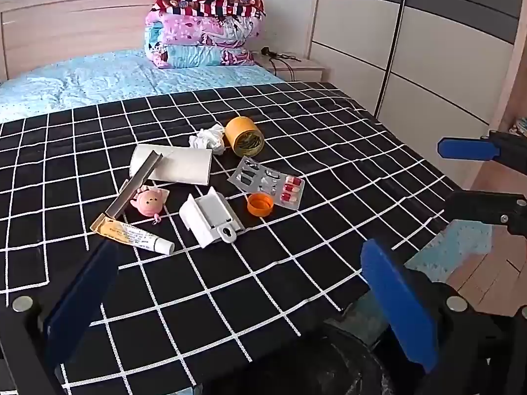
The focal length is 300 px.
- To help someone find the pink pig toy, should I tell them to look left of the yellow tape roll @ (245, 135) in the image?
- yes
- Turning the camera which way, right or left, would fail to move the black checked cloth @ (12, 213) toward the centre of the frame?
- right
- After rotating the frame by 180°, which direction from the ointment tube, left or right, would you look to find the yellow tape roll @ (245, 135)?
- left
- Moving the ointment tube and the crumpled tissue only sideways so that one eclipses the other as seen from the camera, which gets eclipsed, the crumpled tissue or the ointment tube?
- the crumpled tissue
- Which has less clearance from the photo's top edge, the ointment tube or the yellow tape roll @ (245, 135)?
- the yellow tape roll
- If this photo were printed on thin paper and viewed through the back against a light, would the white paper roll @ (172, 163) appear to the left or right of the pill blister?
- right
